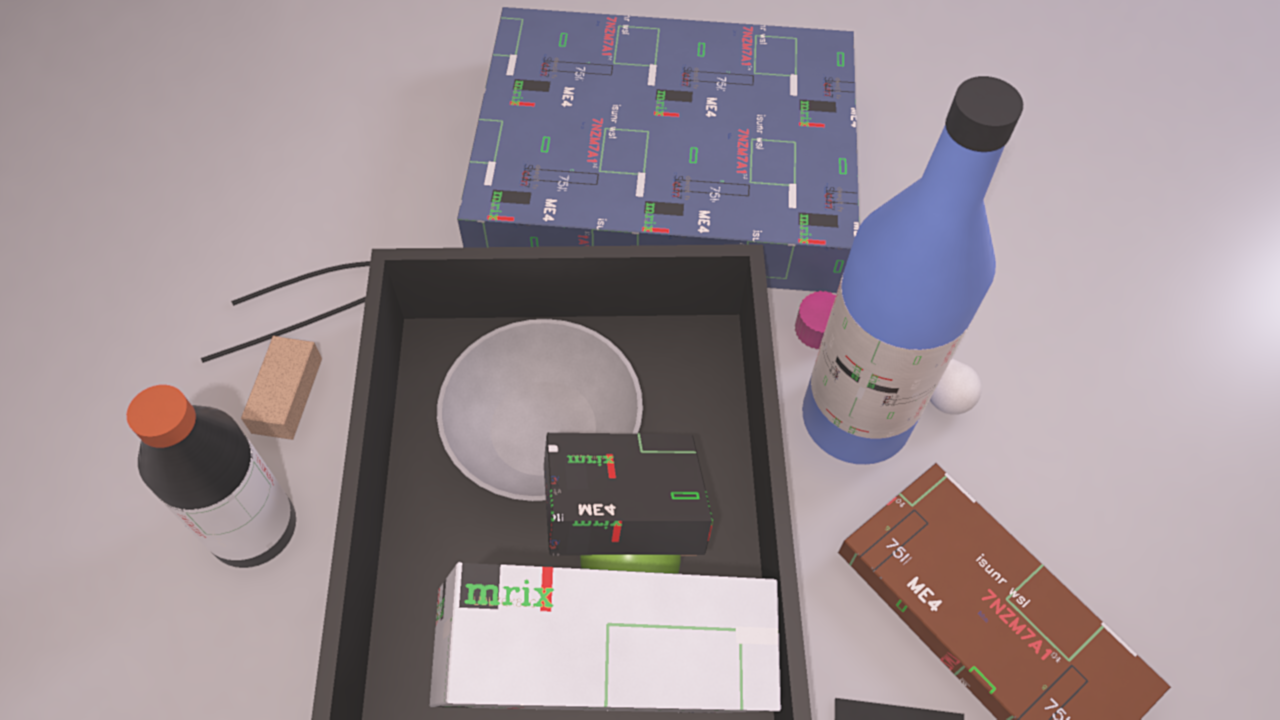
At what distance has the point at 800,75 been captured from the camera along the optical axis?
80.7cm

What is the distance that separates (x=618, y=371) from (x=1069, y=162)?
419 mm

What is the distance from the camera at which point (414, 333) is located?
0.75 m

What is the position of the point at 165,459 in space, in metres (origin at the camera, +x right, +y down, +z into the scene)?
(-0.249, 0.052, 0.550)

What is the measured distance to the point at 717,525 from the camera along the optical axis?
2.223 feet

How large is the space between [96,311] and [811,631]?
54.8 cm

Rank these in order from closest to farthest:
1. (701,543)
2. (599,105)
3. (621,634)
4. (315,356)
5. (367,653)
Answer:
(621,634) → (701,543) → (367,653) → (315,356) → (599,105)

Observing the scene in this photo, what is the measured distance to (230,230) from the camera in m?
0.80

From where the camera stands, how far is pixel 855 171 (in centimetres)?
75.9

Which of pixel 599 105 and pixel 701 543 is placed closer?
pixel 701 543

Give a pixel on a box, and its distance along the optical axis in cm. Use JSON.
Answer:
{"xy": [996, 610], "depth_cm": 63.1}

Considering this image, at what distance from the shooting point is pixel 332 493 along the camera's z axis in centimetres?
68.8

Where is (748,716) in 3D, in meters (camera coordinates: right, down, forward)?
(0.064, 0.210, 0.618)

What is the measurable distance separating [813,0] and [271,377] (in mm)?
568

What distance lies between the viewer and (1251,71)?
89.6 centimetres

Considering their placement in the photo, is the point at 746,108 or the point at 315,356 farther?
the point at 746,108

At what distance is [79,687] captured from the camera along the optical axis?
24.53 inches

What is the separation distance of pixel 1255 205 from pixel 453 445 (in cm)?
64.4
